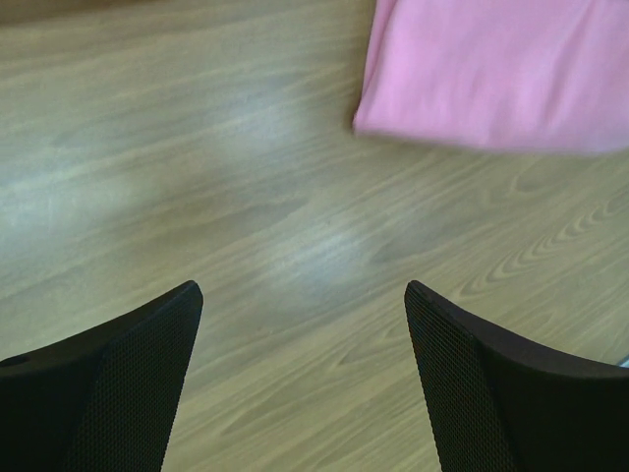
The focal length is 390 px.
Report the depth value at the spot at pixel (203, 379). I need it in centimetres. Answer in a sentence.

From the viewpoint of this photo, the spot at pixel (203, 379) is 26.1 cm away.

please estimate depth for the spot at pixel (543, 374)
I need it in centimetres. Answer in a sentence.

Along the camera's viewing axis, the spot at pixel (543, 374) is 6.0 cm out.

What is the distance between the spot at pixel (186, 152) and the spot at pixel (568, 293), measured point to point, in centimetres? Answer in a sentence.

The spot at pixel (186, 152) and the spot at pixel (568, 293) sit about 39.2 cm from each other.

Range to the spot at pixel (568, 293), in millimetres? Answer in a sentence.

The spot at pixel (568, 293) has a depth from the camera of 395 mm.

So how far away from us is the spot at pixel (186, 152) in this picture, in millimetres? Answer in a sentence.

The spot at pixel (186, 152) is at a depth of 235 mm.

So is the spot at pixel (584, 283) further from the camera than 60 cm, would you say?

no

